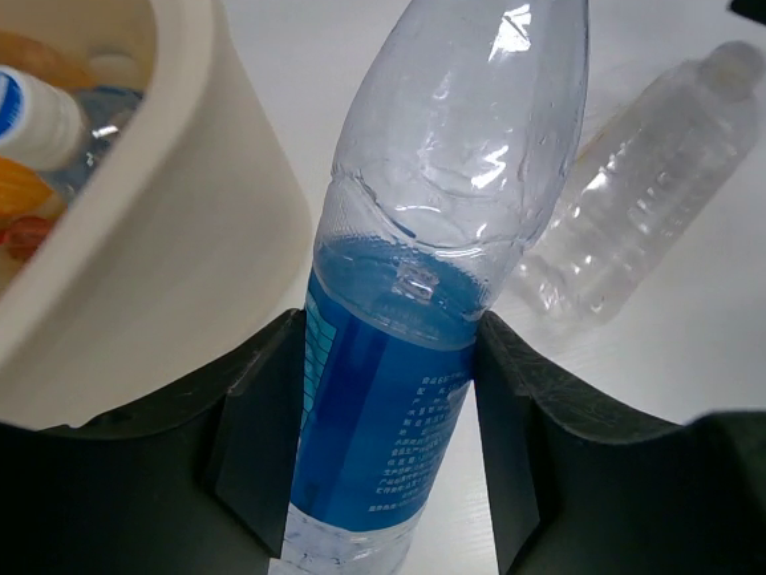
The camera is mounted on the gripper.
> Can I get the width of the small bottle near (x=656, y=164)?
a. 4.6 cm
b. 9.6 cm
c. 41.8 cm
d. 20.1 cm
b
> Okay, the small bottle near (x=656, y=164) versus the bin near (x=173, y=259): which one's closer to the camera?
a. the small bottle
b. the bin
b
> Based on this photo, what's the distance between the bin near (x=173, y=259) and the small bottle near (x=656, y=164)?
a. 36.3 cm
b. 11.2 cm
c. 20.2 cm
a
